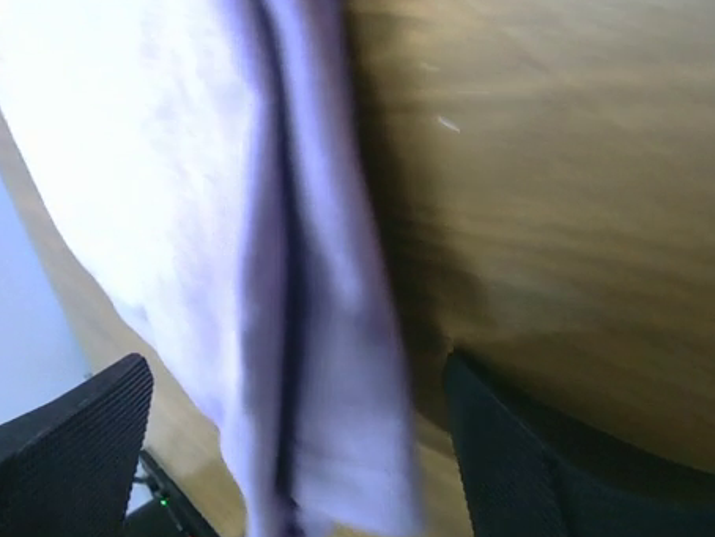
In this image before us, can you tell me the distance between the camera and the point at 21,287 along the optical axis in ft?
2.321

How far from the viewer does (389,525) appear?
0.152 m

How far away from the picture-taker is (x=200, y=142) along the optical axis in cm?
14.9

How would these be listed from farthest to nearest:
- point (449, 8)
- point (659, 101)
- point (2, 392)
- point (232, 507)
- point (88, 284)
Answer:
point (2, 392)
point (88, 284)
point (232, 507)
point (449, 8)
point (659, 101)

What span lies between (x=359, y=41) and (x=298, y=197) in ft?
0.114

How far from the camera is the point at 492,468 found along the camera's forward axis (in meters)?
0.112

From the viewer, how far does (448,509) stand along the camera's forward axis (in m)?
0.186

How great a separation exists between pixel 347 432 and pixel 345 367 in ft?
0.059

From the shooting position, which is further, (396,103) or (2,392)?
(2,392)

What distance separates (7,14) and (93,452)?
0.189m

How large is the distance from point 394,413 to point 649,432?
5.4 cm

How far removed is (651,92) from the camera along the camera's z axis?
0.090 metres

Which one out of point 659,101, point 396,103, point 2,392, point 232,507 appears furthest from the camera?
point 2,392

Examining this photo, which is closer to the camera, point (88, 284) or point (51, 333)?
point (88, 284)

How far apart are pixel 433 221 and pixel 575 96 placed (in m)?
0.044

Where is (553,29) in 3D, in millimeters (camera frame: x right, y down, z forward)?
(30, -37, 98)

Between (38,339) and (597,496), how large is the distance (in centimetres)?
78.9

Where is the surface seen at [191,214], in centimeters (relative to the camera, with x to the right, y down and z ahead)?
(-4.6, -1.5, 17.0)

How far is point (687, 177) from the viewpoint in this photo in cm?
9.2

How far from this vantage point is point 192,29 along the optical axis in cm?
13.0

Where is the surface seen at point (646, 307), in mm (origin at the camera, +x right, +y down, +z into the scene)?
(48, 7, 106)

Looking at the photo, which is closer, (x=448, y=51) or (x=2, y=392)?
(x=448, y=51)

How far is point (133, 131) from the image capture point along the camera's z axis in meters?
0.177
